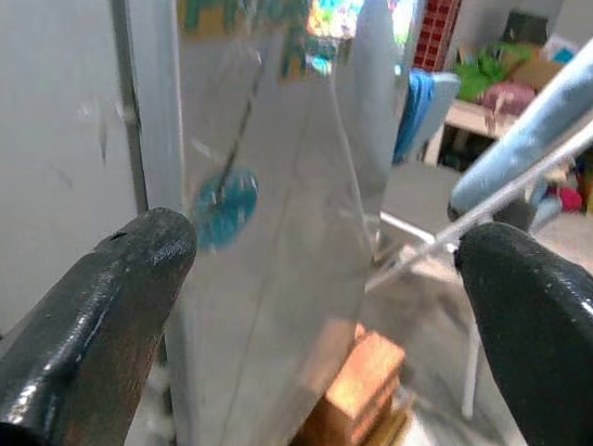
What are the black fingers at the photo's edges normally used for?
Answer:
Gripping and holding objects
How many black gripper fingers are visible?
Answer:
There are two black gripper fingers.
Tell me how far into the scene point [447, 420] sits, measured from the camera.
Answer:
Approximately 1035 millimetres
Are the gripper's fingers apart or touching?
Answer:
Apart
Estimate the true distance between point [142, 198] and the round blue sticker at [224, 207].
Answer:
Approximately 63 millimetres
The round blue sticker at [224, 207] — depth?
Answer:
Approximately 345 millimetres
